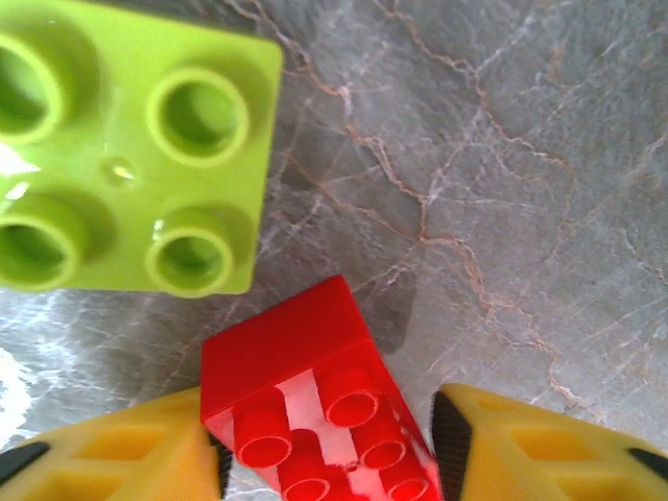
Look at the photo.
### distance camera point column 580, row 109
Roughly is fine.
Approximately 8 centimetres.

### How far into the scene is the red lego at pixel column 301, row 360, counting from the camera? Roughly is fine.
Approximately 7 centimetres.

### Looking at this photo, what's the depth of point column 581, row 102? Roughly is fine.
Approximately 8 centimetres.

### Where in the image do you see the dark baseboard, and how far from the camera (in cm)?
No dark baseboard in view, so I can't say.

